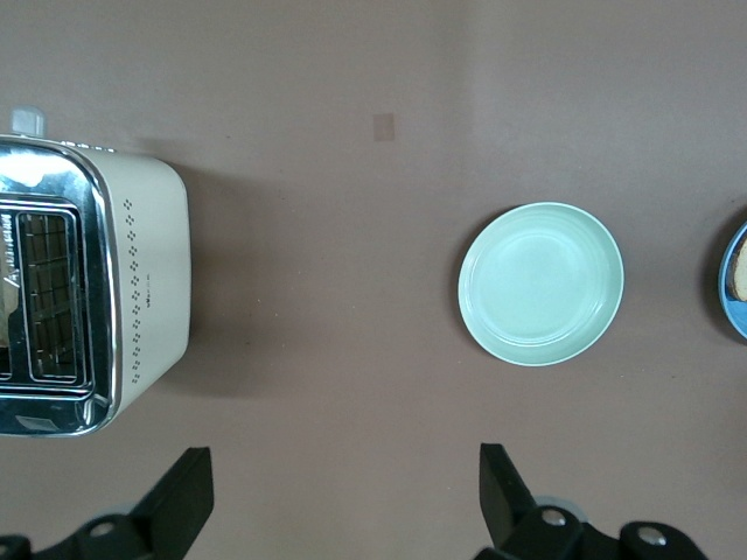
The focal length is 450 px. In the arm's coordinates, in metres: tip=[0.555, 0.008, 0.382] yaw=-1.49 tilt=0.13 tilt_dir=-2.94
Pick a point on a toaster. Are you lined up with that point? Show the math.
Toaster: at (95, 218)
Going straight down, the gripper lands at: (363, 267)
Error right in the image ~ -0.204 m
Error up in the image ~ 0.076 m
Image right, in the arm's axes = (cos(yaw), sin(yaw)) = (cos(-1.49), sin(-1.49)) = (0.081, -0.997)
Image up, in the arm's axes = (-sin(yaw), cos(yaw)) = (0.997, 0.081)
Move = error right * image right + error up * image up = -0.204 * (0.081, -0.997) + 0.076 * (0.997, 0.081) = (0.059, 0.210) m
Target = tip + move = (0.555, 0.008) + (0.059, 0.210) = (0.614, 0.218) m
Length of the move = sqrt(0.059**2 + 0.210**2) = 0.218 m
Lined up (within 0.02 m)? 0.218 >= 0.02, so no
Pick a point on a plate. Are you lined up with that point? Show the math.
Plate: at (540, 277)
Going straight down, the gripper lands at: (363, 267)
Error right in the image ~ 0.214 m
Error up in the image ~ -0.016 m
Image right, in the arm's axes = (cos(yaw), sin(yaw)) = (cos(-1.49), sin(-1.49)) = (0.081, -0.997)
Image up, in the arm's axes = (-sin(yaw), cos(yaw)) = (0.997, 0.081)
Move = error right * image right + error up * image up = 0.214 * (0.081, -0.997) + (-0.016) * (0.997, 0.081) = (0.001, -0.215) m
Target = tip + move = (0.555, 0.008) + (0.001, -0.215) = (0.556, -0.207) m
Length of the move = sqrt(0.001**2 + (-0.215)**2) = 0.215 m
Lined up (within 0.02 m)? 0.215 >= 0.02, so no
